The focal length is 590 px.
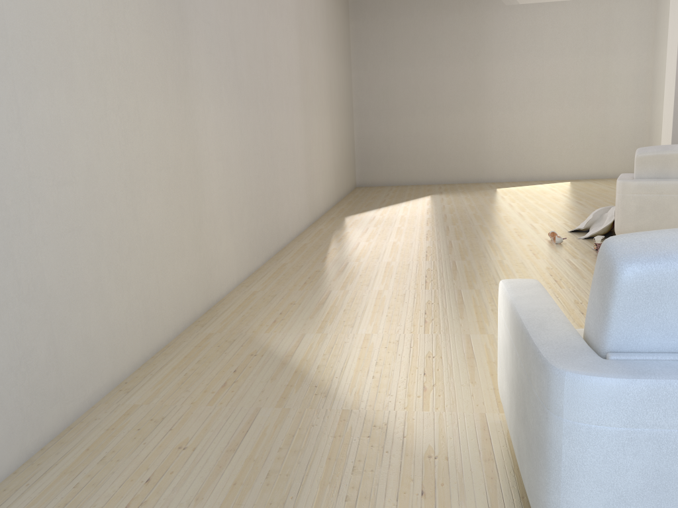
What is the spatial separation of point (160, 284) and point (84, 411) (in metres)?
0.87

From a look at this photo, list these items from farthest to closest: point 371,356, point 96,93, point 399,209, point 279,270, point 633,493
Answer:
point 399,209 > point 279,270 > point 371,356 > point 96,93 > point 633,493

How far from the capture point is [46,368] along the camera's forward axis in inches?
87.0

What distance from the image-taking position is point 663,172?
4.88m

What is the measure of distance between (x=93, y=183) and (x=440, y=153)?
9409 millimetres

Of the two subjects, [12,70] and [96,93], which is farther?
[96,93]

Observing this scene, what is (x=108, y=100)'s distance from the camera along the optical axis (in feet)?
8.75

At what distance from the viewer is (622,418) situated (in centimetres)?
123

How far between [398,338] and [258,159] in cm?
247

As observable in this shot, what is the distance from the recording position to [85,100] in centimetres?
249

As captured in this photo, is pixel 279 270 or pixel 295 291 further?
pixel 279 270

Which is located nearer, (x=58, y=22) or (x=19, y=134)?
(x=19, y=134)

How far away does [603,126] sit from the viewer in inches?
424

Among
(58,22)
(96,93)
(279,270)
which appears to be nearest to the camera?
(58,22)

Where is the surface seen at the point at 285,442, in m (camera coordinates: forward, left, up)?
(2.14, 0.20, -0.69)

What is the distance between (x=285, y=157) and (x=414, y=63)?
606 centimetres

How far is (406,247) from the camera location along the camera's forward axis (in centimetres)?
551

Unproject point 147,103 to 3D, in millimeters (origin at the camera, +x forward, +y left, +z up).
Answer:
(3046, 991, 781)

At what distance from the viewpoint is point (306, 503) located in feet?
5.83

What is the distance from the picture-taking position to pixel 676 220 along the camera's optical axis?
480 centimetres

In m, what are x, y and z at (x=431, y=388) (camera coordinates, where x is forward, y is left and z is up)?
(2.52, -0.40, -0.58)

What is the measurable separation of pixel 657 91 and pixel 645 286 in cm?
1064

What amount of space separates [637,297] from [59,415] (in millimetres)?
2080
